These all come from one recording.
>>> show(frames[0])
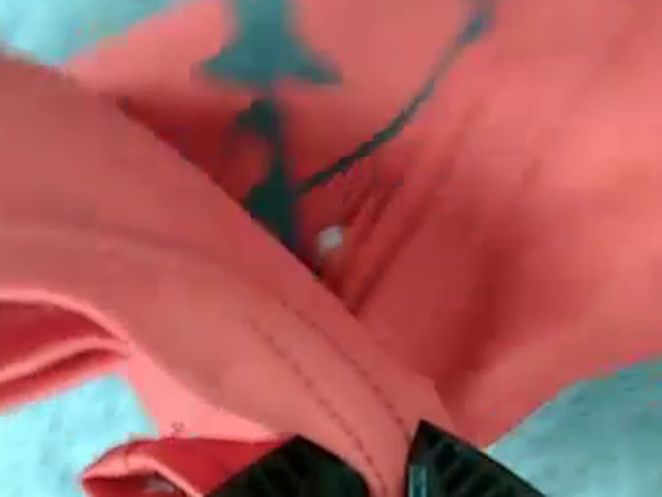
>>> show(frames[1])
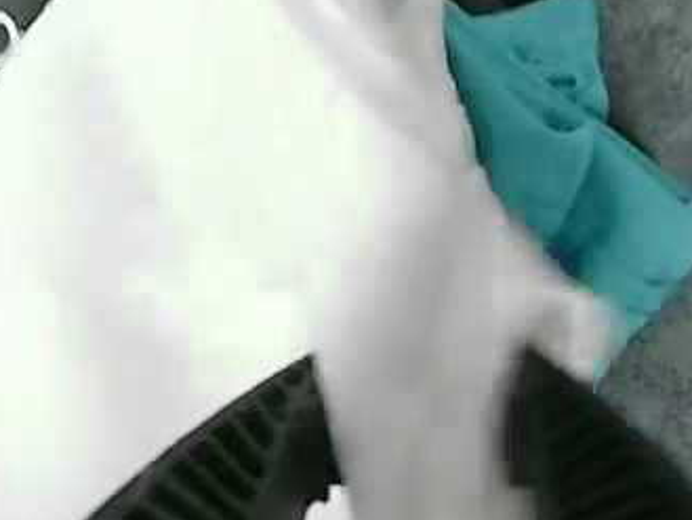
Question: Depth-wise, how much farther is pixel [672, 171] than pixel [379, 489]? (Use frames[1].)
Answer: Approximately 7.9 centimeters.

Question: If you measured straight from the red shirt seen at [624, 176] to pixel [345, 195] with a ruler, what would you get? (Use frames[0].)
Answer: Approximately 6.3 centimeters.

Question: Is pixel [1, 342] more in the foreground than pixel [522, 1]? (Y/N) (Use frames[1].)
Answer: Y.

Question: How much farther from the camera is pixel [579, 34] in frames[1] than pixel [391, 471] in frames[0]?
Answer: 7.1 centimeters.

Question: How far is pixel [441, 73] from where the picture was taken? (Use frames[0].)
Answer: Approximately 19.5 centimeters.

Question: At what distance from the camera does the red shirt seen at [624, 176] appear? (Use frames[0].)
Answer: Approximately 19.2 centimeters.

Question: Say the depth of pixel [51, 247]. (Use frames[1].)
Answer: Approximately 18.2 centimeters.

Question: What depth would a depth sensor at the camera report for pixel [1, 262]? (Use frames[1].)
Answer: Approximately 18.7 centimeters.

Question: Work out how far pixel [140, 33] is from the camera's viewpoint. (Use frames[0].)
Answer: Approximately 21.1 centimeters.

